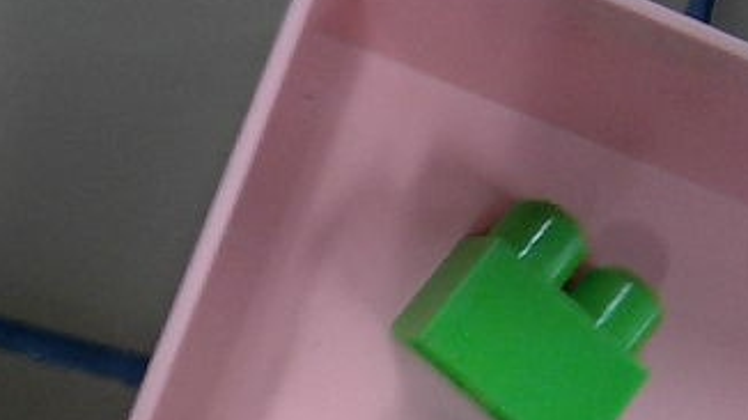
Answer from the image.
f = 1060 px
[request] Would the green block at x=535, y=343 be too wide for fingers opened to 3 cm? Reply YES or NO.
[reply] YES.
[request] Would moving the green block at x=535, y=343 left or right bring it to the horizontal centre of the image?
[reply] Left.
